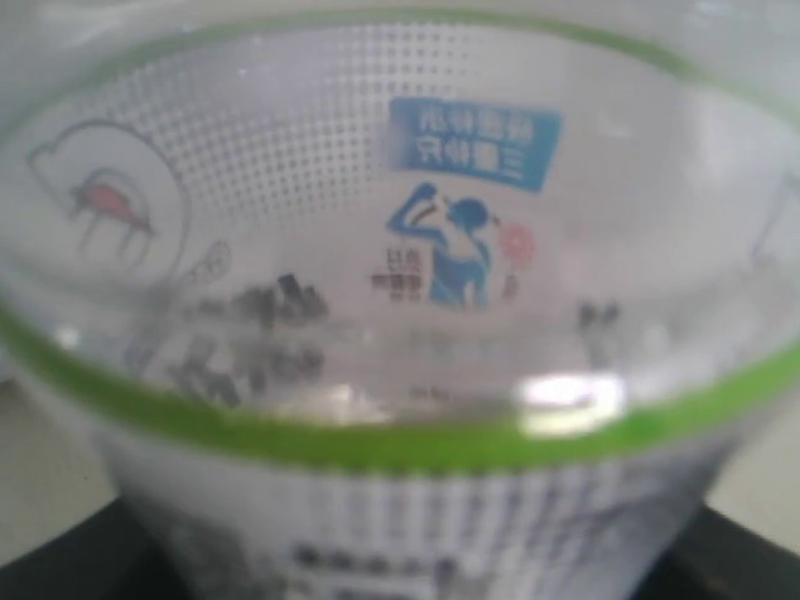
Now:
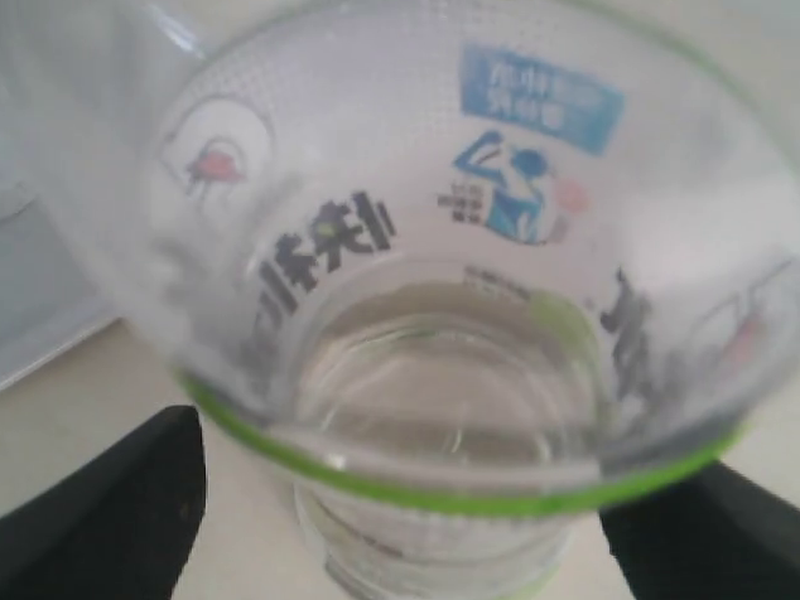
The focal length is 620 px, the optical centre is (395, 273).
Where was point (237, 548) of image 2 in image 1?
out of view
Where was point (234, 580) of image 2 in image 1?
out of view
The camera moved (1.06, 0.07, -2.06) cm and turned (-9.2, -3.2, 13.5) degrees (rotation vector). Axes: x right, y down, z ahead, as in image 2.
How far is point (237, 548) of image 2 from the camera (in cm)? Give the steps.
In image 1: out of view, so can't triangulate
Depth ≈ 18.3 cm
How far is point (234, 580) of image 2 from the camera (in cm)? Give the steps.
In image 1: out of view, so can't triangulate
Depth ≈ 17.9 cm
